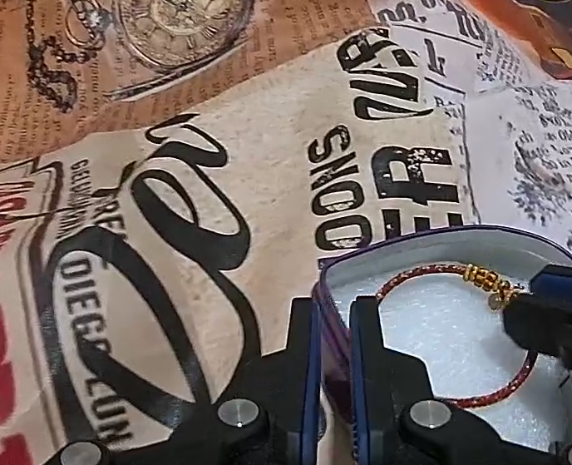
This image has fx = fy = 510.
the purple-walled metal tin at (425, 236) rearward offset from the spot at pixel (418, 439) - 10 centimeters
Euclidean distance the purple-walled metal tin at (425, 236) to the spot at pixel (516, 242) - 4 centimeters
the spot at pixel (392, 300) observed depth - 17 centimeters
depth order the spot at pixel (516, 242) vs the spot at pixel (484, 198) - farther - the spot at pixel (484, 198)
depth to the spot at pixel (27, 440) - 15 centimeters
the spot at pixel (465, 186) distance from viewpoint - 23 centimeters
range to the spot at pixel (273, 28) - 39 centimeters
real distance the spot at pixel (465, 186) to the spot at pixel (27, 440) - 21 centimeters
